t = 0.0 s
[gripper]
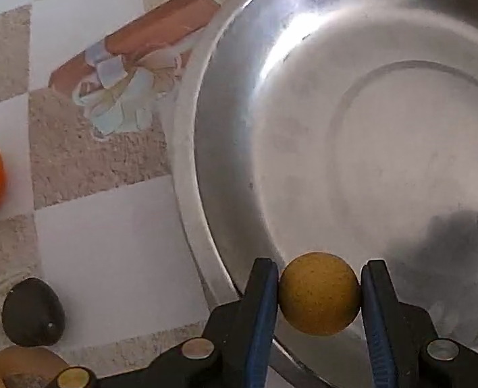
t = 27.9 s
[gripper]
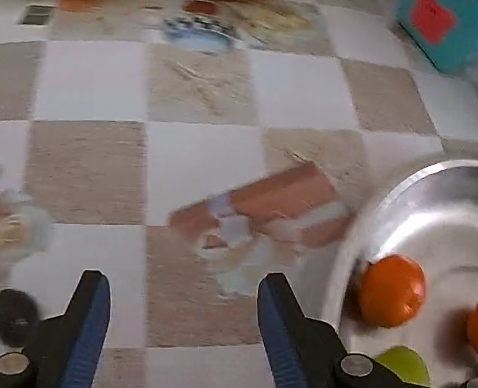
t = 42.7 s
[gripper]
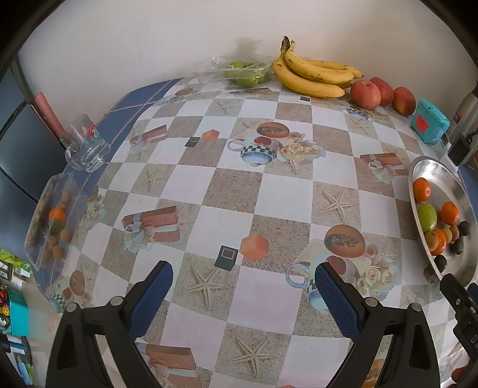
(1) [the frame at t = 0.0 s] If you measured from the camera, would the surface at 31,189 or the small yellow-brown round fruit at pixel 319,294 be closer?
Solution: The small yellow-brown round fruit at pixel 319,294.
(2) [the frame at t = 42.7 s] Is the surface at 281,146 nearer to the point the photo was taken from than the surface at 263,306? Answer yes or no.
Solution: No.
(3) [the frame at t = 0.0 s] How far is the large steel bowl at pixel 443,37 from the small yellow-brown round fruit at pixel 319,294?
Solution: 166 mm.
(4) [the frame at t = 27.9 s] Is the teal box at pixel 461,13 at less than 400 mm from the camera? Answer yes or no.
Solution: Yes.
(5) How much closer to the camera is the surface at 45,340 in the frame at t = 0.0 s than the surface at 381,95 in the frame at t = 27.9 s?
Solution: 147 mm.
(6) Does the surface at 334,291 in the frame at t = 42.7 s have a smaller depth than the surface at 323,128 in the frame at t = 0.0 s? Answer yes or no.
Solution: Yes.
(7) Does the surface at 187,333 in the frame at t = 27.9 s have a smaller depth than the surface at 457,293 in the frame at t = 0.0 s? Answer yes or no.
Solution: No.
